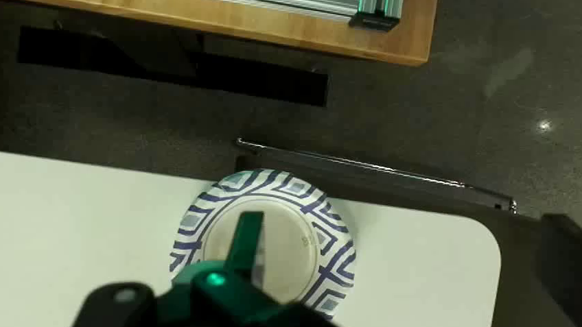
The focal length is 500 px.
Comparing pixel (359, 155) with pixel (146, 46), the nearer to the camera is pixel (146, 46).
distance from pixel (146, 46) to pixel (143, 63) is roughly 0.16 meters
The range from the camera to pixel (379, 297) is 0.45 meters.
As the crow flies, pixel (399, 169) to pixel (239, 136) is 0.38 meters.
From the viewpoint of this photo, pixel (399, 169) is 1.17 meters away.
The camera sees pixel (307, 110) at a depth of 1.15 meters.
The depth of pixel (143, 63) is 1.03 meters.
